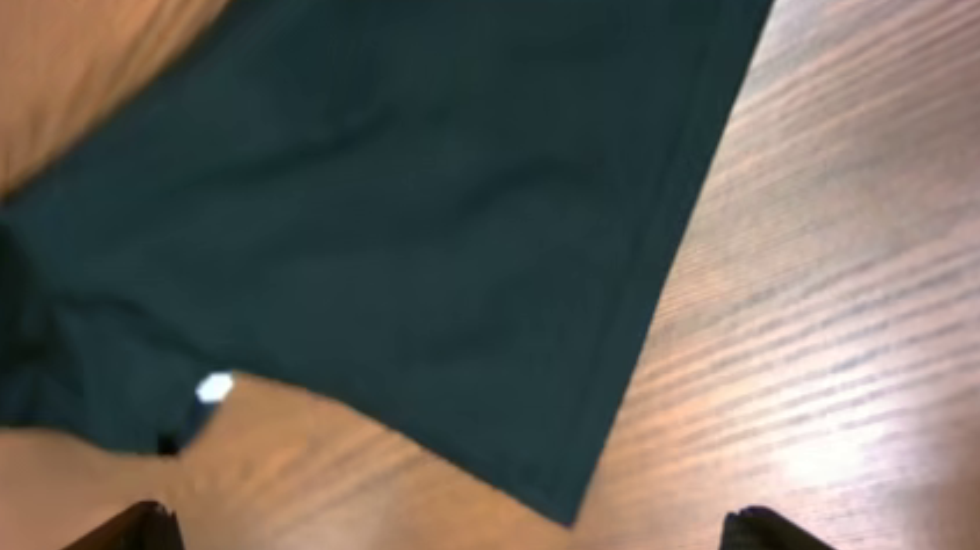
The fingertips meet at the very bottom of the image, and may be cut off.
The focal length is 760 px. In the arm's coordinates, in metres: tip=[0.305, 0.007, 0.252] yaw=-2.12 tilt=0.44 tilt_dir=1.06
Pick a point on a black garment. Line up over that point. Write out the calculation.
Black garment: pixel (370, 212)
Where the gripper would land: (726, 107)
Error right in the image ≈ -0.176 m
Error up in the image ≈ -0.077 m
Image right, in the arm's axes = (cos(yaw), sin(yaw)) = (cos(-2.12), sin(-2.12)) = (-0.522, -0.853)
Image up, in the arm's axes = (-sin(yaw), cos(yaw)) = (0.853, -0.522)
Move = error right · image right + error up · image up = -0.176 · (-0.522, -0.853) + (-0.077) · (0.853, -0.522) = (0.026, 0.190) m
Goal = tip + move = (0.305, 0.007) + (0.026, 0.190) = (0.331, 0.197) m
Length of the move = √(0.026² + 0.190²) = 0.192 m
Already lined up (within 0.02 m)? 0.192 ≥ 0.02, so no
